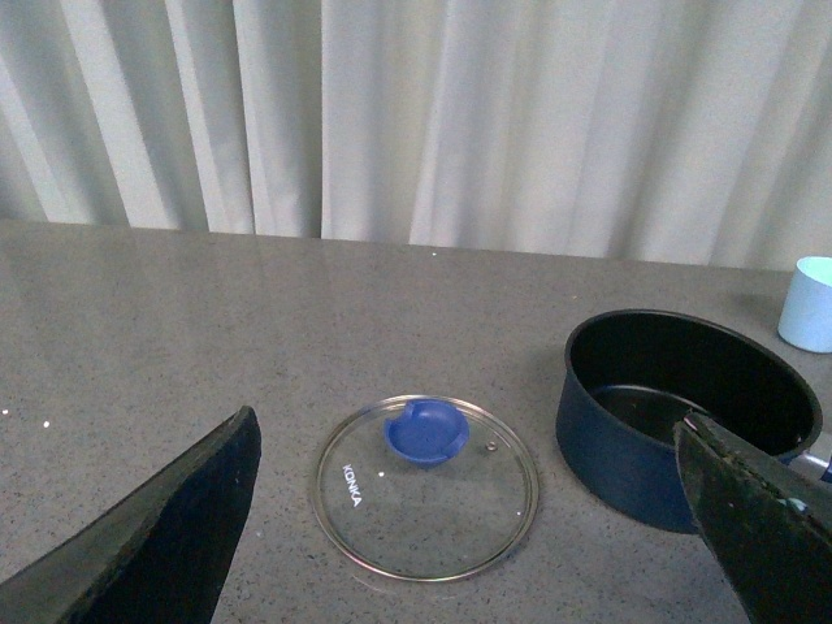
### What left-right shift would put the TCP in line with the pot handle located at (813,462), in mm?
Right by 246 millimeters

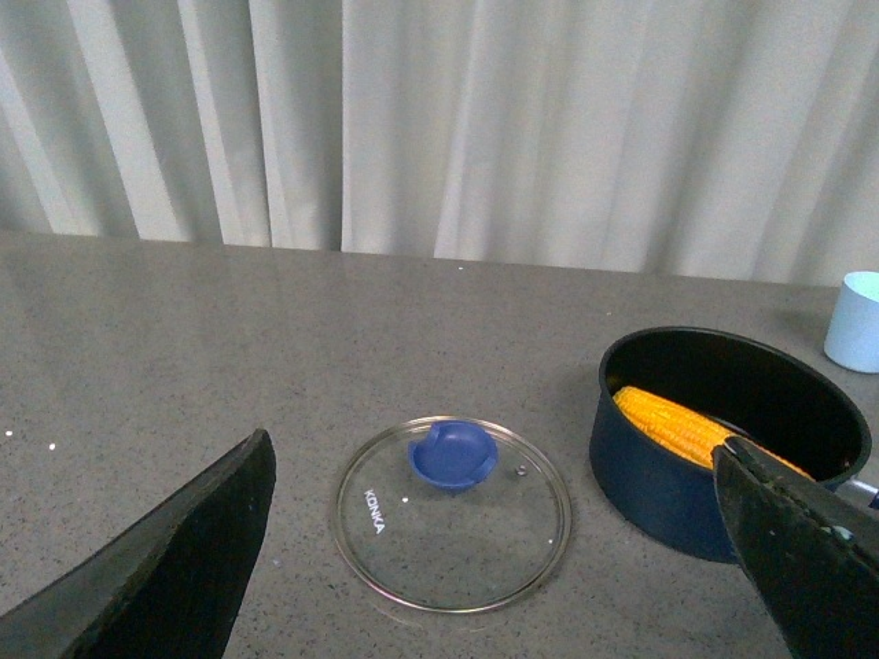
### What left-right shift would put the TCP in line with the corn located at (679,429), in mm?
Right by 156 millimeters

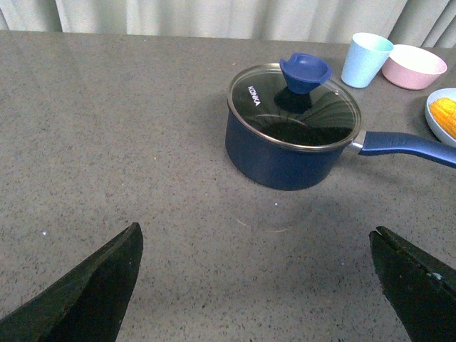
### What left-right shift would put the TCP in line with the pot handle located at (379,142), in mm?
Right by 172 millimeters

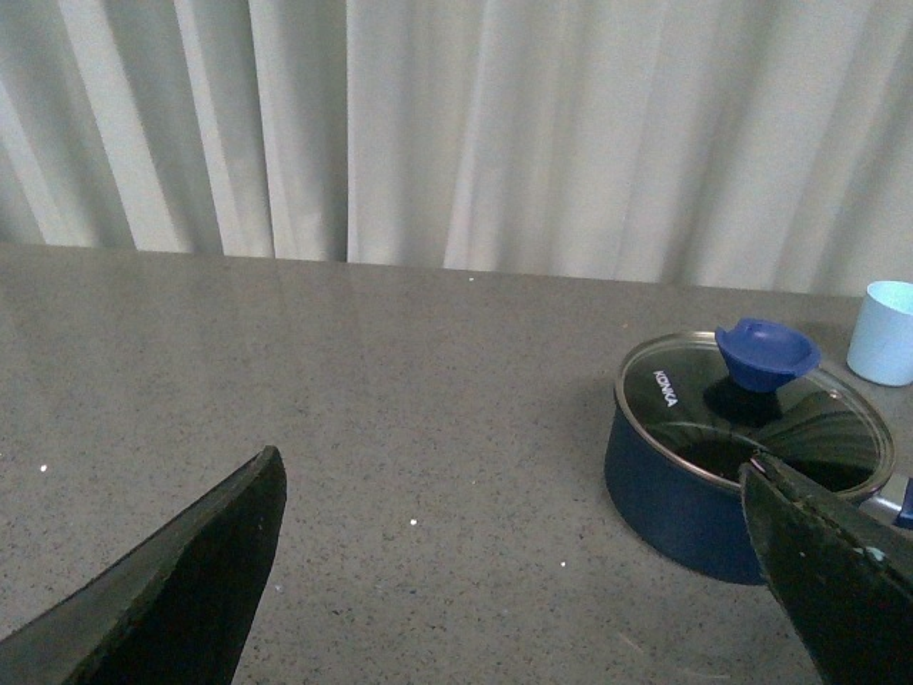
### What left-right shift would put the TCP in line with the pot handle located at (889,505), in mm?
Right by 247 millimeters

